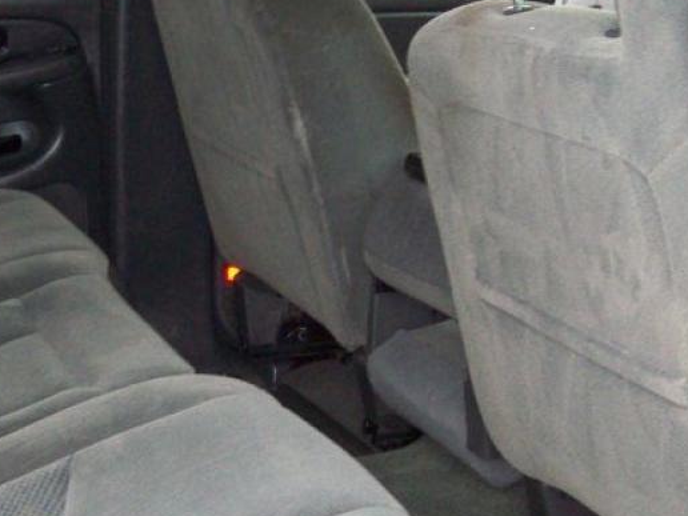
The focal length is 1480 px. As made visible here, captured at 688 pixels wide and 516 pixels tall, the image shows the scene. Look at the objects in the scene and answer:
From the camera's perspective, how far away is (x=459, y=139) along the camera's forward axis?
1594 mm

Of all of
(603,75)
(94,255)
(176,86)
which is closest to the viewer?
(603,75)

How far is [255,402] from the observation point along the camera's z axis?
153 centimetres

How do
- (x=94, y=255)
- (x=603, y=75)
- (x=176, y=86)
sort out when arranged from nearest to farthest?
(x=603, y=75), (x=94, y=255), (x=176, y=86)

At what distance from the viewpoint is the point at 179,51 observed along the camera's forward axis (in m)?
2.39

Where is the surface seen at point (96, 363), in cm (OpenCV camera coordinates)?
(-29, 12, 170)

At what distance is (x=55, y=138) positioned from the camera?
2.65 metres

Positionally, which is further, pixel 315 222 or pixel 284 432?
pixel 315 222

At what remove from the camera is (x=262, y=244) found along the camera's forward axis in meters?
2.42

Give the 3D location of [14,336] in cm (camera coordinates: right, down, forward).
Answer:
(-41, 10, 183)

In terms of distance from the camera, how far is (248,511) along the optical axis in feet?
4.22

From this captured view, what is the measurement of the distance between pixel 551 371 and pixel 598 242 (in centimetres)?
23

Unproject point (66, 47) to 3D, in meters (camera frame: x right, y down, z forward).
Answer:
(-0.50, -0.38, 2.66)

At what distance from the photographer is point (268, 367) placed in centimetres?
268

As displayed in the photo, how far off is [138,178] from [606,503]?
4.37ft

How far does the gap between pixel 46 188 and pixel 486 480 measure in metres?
1.01

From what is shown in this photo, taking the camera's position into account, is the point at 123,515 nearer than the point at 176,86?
Yes

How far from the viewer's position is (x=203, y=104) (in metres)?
2.39

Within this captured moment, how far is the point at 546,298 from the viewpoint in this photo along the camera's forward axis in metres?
1.53

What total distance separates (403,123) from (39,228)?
0.57 metres

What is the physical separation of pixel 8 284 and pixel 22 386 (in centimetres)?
31

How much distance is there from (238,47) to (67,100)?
604 mm

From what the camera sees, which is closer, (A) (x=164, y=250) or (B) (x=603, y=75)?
(B) (x=603, y=75)
